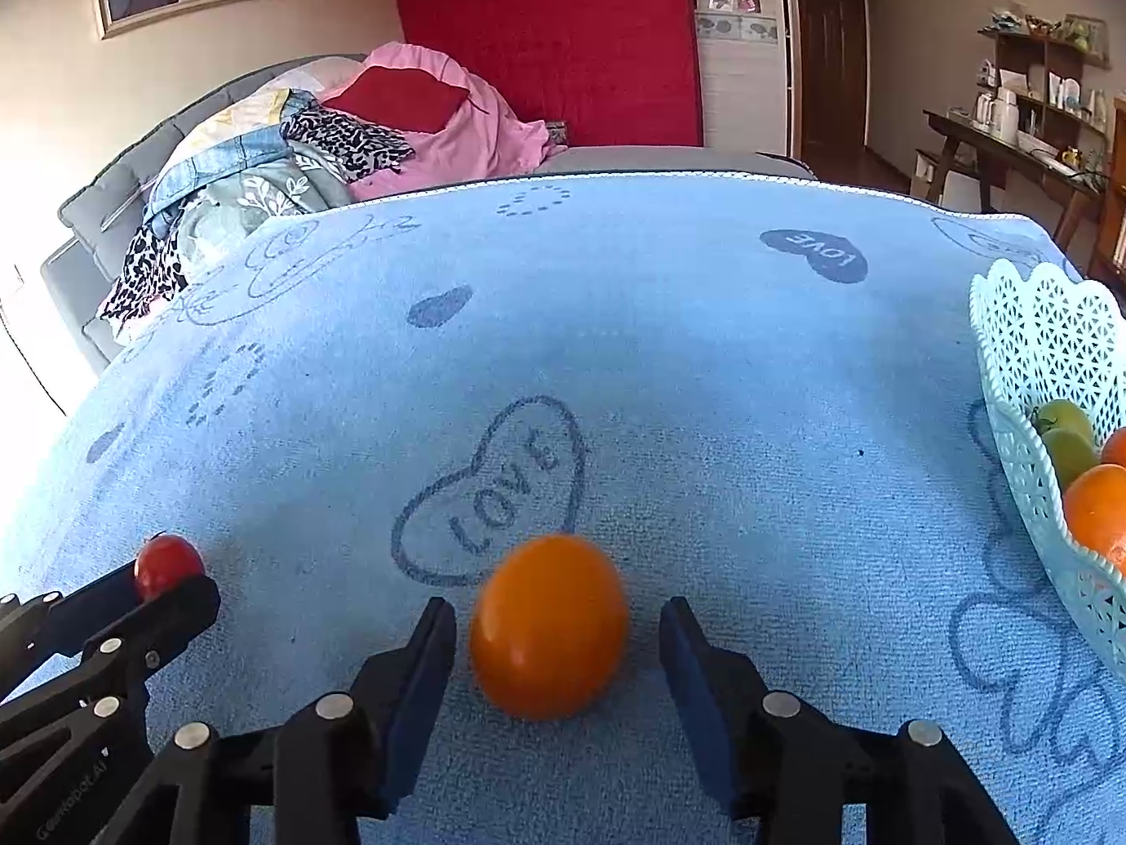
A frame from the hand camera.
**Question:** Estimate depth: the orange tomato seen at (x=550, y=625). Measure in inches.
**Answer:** Around 4.1 inches.

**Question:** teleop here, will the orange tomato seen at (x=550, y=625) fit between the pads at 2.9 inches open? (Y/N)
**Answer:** Y.

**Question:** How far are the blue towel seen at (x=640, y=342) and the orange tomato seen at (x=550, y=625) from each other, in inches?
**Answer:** Around 5.5 inches.

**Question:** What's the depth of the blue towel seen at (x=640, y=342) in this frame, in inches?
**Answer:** Around 8.0 inches.

